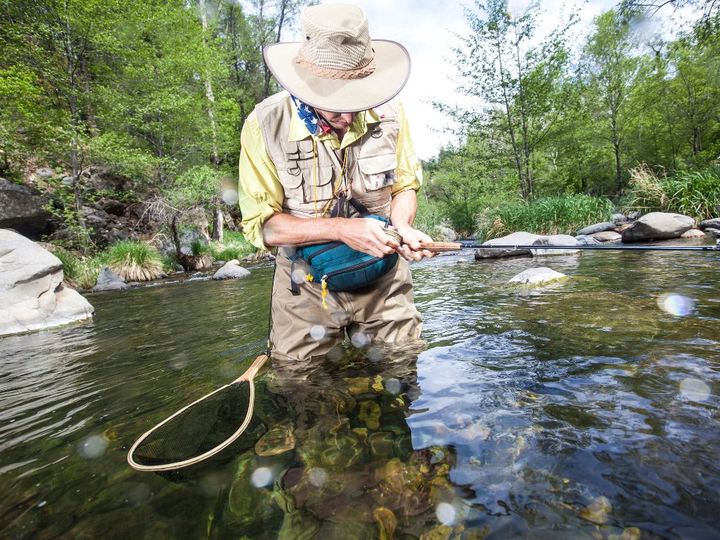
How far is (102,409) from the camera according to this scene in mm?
2457

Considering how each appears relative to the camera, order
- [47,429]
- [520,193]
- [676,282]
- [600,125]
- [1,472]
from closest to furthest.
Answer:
[1,472] → [47,429] → [676,282] → [520,193] → [600,125]

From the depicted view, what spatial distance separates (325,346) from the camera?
2658 millimetres

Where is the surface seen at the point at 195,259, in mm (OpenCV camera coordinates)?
(-6698, -443, 14797)

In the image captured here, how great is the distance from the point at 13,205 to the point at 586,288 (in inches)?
780

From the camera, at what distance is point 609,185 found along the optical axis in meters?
28.0

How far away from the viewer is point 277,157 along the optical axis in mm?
2297

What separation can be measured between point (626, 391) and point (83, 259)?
49.9 ft

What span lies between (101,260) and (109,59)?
36.9ft

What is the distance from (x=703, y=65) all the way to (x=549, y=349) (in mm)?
27318

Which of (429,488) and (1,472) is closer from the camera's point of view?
(429,488)

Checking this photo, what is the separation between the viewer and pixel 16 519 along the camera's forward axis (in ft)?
4.72

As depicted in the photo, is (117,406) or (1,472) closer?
(1,472)

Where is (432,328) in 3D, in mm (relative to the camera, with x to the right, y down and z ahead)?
(708, 577, 3580)

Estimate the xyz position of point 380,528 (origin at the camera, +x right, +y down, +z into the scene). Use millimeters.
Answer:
(68, 883, 1244)

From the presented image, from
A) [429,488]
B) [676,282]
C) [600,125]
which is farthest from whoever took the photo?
[600,125]

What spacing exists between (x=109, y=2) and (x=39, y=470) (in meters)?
18.4

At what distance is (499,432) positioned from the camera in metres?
1.68

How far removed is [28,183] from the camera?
16.2 meters

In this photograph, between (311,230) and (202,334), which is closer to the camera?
(311,230)

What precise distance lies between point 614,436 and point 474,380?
79 cm

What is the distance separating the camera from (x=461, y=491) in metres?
1.37

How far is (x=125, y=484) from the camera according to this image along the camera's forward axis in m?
1.60
